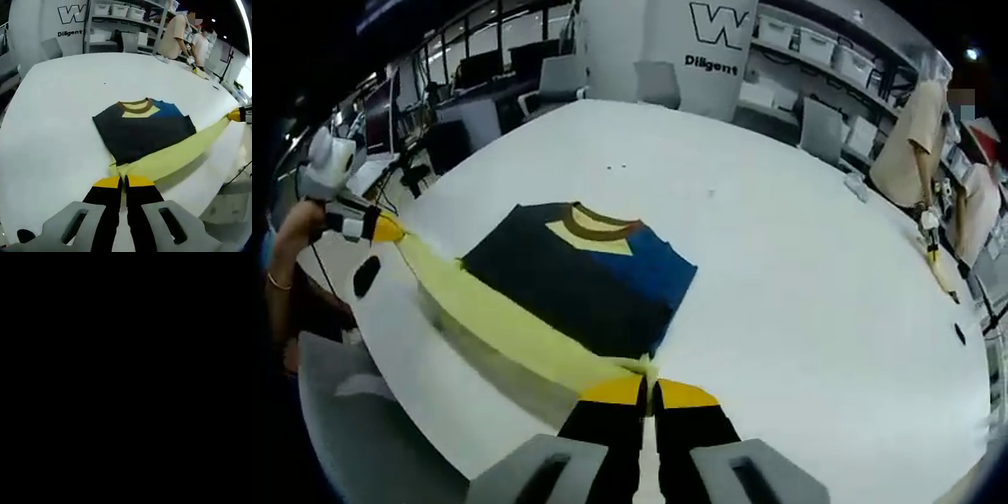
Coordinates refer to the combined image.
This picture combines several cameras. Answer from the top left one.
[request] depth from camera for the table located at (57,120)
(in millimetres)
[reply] 298 millimetres.
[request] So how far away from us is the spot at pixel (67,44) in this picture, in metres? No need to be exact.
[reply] 1.66 metres.
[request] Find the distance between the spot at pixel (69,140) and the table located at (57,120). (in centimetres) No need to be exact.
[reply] 9 centimetres.
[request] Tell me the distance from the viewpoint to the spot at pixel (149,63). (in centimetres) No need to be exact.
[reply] 82 centimetres.
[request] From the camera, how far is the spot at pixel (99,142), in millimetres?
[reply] 278 millimetres.
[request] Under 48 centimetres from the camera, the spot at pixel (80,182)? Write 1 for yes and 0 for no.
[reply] 1
